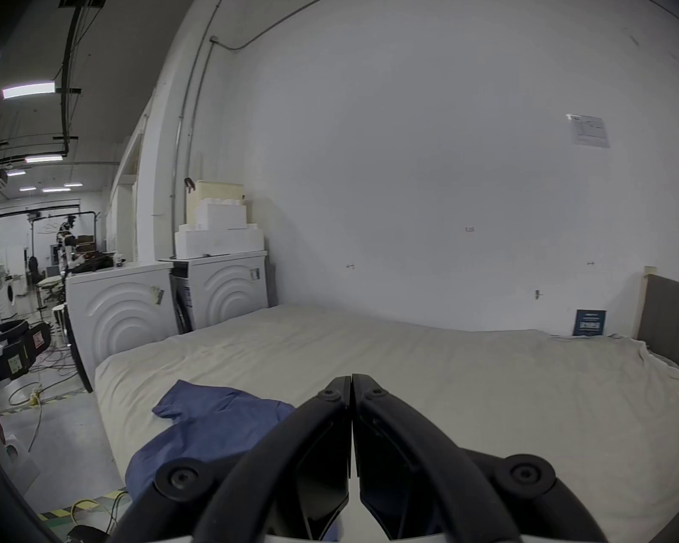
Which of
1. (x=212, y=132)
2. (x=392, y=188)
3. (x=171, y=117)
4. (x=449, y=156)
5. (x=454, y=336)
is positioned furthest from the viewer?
(x=212, y=132)

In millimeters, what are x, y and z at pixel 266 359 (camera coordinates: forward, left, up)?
(780, 258, -304)

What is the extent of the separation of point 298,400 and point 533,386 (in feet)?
2.14

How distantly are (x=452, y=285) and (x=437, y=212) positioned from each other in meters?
0.35

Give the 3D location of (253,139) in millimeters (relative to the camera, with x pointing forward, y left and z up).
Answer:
(1727, 724, 1081)

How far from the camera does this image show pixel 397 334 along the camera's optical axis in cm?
98.8

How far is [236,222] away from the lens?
1421 millimetres

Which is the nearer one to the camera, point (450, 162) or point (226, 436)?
point (226, 436)

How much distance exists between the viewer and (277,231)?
1660 mm

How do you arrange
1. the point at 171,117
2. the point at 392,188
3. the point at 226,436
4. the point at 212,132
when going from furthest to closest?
the point at 212,132
the point at 171,117
the point at 392,188
the point at 226,436

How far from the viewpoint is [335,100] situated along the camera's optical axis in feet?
4.17

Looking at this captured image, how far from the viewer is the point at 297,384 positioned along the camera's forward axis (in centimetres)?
63.8

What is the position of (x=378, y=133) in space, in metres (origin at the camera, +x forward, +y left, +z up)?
(1.159, -0.201, 0.750)

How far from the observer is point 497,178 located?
0.88m

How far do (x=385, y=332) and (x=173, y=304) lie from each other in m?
1.05

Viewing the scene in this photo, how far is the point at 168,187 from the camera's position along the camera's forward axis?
165.8 cm

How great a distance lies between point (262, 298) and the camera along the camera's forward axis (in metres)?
1.57

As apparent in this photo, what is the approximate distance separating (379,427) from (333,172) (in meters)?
1.43

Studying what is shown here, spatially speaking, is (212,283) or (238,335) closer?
(238,335)

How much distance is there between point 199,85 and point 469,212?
2607 mm

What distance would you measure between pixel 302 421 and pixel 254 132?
2.14m

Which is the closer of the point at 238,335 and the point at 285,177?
the point at 238,335

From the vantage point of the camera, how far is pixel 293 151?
150.2cm
